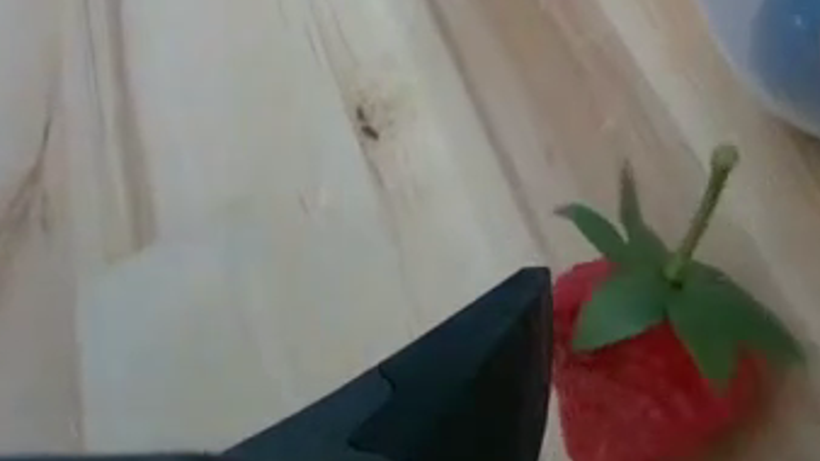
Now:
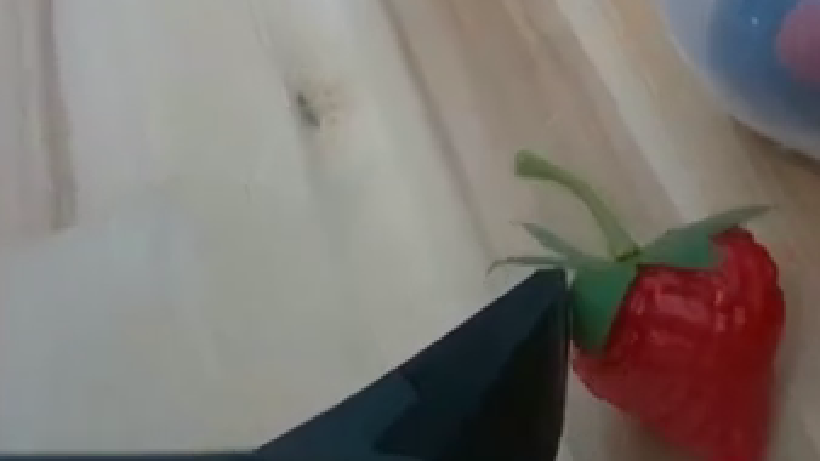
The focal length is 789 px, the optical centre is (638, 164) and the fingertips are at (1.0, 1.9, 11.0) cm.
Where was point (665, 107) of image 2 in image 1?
[714, 109]
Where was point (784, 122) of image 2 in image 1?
out of view
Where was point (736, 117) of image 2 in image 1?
[784, 118]
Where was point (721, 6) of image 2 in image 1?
[765, 10]
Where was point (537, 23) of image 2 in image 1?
[584, 30]
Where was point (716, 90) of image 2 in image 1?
[764, 92]
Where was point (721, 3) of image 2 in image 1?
[765, 8]
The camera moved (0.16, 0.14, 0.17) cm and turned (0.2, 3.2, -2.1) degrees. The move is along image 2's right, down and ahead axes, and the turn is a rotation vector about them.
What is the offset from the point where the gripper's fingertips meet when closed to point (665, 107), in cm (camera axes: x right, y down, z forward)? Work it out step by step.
Match in image 1: (714, 109)
Lens distortion: small
Corrected for the turn = (714, 109) rotated by (-0.2, -3.2, 2.1) degrees = (672, 114)
Parallax in x = 672 - 665 = 7 px, too small to triangulate
Estimated depth ≈ 15.2 cm
Right of the camera = (x - centre x) · depth / focal length = (665 - 638) · 15.2 / 789 = 0.5 cm
Down from the camera = (y - centre y) · depth / focal length = (107 - 164) · 15.2 / 789 = -1.1 cm
From the fingertips = (right, down, depth) - fingertips = (0.5, -1.1, 15.2) - (1.0, 1.9, 11.0) = (-0.5, -3.0, 4.2) cm
Between the fingers? no
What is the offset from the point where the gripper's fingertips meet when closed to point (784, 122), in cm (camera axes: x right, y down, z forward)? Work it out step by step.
Match in image 1: out of view, so can't triangulate
Estimated depth ≈ 12.9 cm
Right of the camera = (x - centre x) · depth / focal length = (784 - 638) · 12.9 / 789 = 2.4 cm
Down from the camera = (y - centre y) · depth / focal length = (122 - 164) · 12.9 / 789 = -0.7 cm
From the fingertips = (right, down, depth) - fingertips = (2.4, -0.7, 12.9) - (1.0, 1.9, 11.0) = (1.4, -2.6, 1.9) cm
Between the fingers? no
